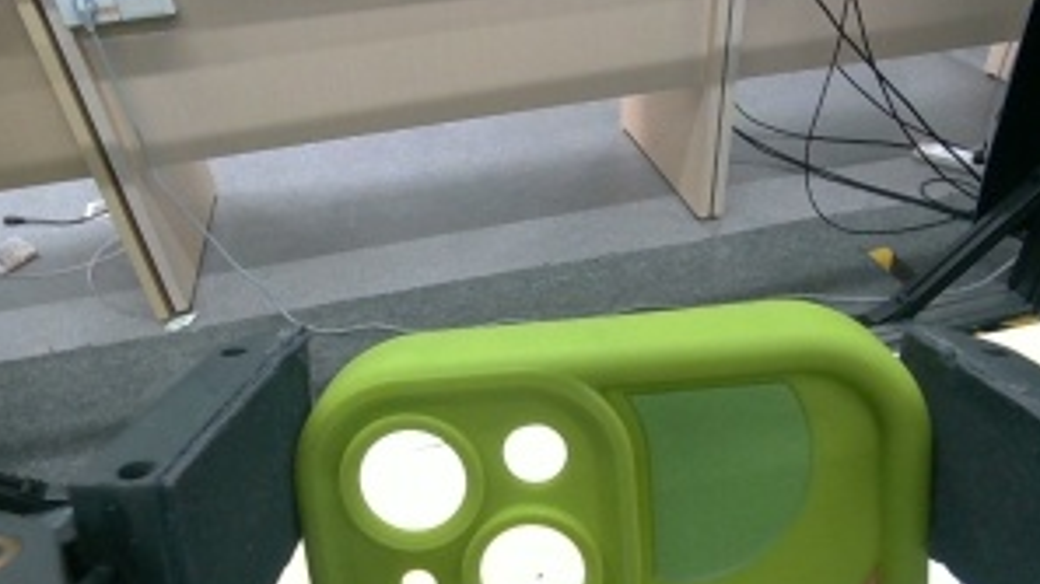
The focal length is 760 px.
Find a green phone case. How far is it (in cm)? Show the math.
Position in the image: (709, 473)
Opposite edges: (302, 517), (926, 517)
Apparent size = 926 - 302 = 624 px
True size ≈ 6.6 cm
Distance from the camera = focal length * true size / apparent size = 760 * 6.6 / 624 = 8.0 cm
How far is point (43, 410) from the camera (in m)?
1.41
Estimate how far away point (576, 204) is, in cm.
186.4
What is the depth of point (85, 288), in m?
1.72
